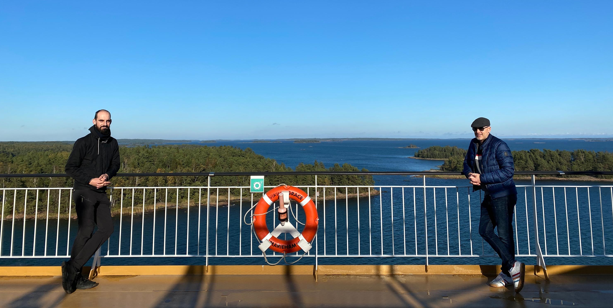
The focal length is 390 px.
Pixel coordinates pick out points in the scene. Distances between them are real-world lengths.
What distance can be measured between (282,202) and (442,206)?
20.7 metres

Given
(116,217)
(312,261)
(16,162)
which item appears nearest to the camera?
(312,261)

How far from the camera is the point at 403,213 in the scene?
349 centimetres

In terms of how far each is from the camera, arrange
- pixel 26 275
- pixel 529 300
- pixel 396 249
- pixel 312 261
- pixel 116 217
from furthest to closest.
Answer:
pixel 116 217, pixel 312 261, pixel 396 249, pixel 26 275, pixel 529 300

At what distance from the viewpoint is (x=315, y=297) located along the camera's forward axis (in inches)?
108

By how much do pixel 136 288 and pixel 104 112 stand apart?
135 centimetres

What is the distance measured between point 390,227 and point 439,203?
8258 millimetres

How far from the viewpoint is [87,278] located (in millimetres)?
3222

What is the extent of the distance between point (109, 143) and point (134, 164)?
48.0m

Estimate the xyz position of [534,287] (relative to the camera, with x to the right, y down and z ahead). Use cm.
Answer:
(173, 101, 293)

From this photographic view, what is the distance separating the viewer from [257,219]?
333 cm

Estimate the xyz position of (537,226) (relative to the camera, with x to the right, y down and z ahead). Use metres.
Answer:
(1.98, 0.62, 3.32)

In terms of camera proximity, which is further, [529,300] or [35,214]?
[35,214]

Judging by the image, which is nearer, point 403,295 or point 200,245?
point 403,295

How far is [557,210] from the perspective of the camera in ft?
72.9

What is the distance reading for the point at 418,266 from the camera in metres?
3.31

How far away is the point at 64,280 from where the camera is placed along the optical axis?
2754mm

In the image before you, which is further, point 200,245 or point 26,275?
point 200,245

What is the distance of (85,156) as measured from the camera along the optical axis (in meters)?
2.80

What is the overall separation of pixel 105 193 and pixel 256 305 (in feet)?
4.67

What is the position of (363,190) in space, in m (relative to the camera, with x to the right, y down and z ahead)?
(4.46, 2.83, 30.19)

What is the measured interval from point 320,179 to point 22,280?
18.3 m

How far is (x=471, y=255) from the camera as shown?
3315 millimetres
